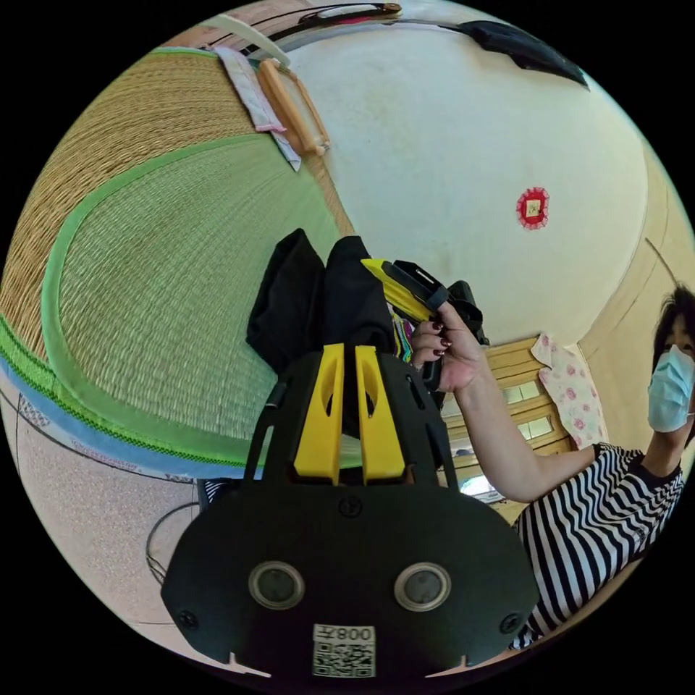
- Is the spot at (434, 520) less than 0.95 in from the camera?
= No.
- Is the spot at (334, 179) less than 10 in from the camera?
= No.
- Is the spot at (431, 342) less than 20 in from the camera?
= Yes.
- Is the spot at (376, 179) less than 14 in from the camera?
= No.
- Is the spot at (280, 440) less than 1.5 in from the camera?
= No.
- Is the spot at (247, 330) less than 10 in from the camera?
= Yes.
